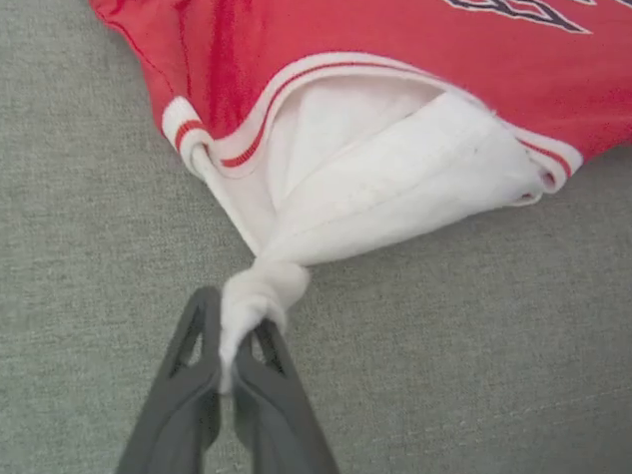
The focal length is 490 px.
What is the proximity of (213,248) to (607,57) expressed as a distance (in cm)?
18.6

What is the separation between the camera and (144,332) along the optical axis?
0.482 ft

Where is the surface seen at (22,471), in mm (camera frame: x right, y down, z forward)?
(-82, 66, 127)

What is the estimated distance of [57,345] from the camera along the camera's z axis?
0.138 metres

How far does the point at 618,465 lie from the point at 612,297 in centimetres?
6.4

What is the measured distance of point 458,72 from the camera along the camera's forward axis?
18.9 centimetres

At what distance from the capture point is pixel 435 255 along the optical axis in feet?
0.630

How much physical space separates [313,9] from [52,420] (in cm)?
16.7

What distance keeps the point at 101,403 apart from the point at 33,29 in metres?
0.142

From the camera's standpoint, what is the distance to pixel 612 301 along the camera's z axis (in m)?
0.215

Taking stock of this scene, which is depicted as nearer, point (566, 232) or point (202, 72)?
point (202, 72)

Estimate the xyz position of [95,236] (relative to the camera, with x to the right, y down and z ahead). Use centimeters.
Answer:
(-7.2, 0.0, 15.2)

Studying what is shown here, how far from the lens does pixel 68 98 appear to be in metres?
0.165

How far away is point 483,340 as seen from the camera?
19.2cm

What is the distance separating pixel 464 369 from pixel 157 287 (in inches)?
4.47

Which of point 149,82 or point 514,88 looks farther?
point 514,88

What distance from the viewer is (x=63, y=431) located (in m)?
0.133

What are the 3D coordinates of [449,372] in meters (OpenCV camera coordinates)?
(0.047, 0.049, 0.185)

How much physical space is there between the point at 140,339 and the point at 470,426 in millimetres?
119

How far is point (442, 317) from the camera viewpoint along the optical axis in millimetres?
188

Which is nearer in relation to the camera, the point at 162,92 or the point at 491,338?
the point at 162,92
